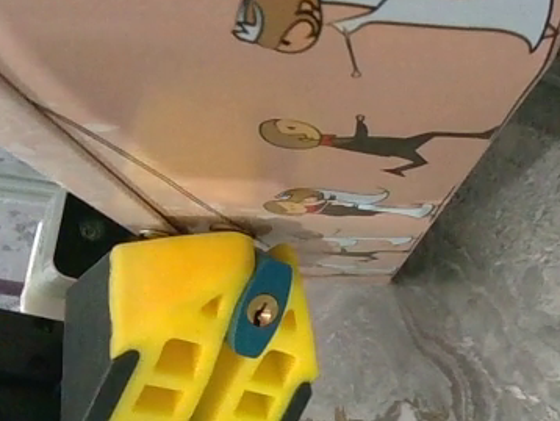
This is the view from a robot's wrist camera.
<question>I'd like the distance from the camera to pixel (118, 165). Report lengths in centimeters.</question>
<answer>It's about 10.8 cm away.</answer>
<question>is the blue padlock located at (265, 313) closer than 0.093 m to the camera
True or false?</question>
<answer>false</answer>
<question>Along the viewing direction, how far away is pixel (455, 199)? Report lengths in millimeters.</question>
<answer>Somewhere near 242 mm.</answer>
